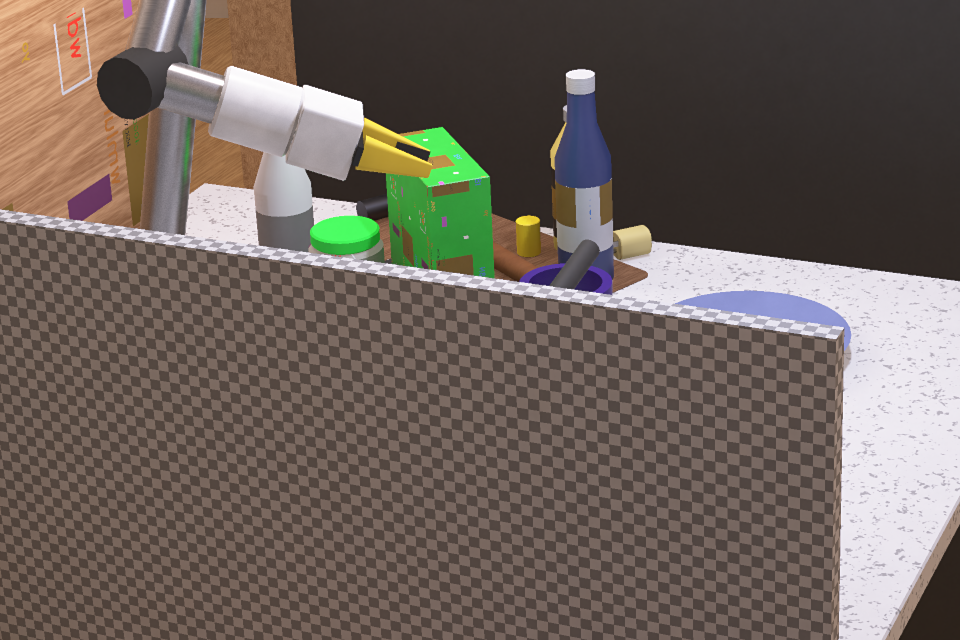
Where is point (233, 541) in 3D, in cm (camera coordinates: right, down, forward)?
(-19.9, 17.9, 202.7)

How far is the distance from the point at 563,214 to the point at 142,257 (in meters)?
0.797

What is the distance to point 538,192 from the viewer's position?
3140 mm

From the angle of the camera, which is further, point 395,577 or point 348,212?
point 348,212

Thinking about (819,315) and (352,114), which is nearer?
(352,114)

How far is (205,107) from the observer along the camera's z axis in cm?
227.3

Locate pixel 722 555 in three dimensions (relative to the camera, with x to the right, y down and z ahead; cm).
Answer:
(17.8, 17.3, 183.7)

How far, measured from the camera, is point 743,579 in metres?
1.838

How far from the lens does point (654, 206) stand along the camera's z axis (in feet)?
10.107

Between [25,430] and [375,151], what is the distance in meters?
0.430

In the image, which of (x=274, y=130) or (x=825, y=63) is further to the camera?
(x=825, y=63)

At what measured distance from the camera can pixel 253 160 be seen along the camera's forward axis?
4.128 meters

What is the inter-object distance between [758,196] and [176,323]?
1.212 meters

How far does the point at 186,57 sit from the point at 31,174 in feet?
1.359

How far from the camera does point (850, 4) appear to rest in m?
2.869

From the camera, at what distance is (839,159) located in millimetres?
2953

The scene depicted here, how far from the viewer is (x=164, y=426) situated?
200.7cm
